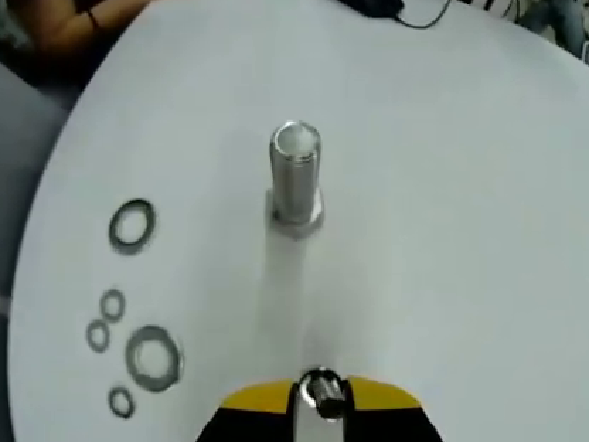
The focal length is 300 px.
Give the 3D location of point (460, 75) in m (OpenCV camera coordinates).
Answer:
(0.149, -0.138, 0.222)

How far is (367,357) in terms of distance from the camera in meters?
0.14

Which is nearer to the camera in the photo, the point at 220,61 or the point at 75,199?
the point at 75,199

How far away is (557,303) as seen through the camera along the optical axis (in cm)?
14.3

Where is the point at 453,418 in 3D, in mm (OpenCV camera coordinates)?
(87, 107, 121)

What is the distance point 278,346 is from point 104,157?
0.595ft

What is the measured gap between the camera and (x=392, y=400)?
7.7 centimetres

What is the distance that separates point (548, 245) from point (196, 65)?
0.31 metres

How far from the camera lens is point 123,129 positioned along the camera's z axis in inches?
7.82

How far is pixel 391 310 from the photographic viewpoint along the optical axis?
0.480ft

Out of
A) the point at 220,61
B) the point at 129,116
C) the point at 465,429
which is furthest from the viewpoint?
the point at 220,61

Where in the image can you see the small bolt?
(324, 395)

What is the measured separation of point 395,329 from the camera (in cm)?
14.2

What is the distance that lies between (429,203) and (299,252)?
0.09 metres

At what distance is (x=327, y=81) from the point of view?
211mm

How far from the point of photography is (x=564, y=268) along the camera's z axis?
5.99 inches

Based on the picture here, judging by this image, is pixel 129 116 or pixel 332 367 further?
pixel 129 116

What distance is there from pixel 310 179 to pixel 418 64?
0.19 m
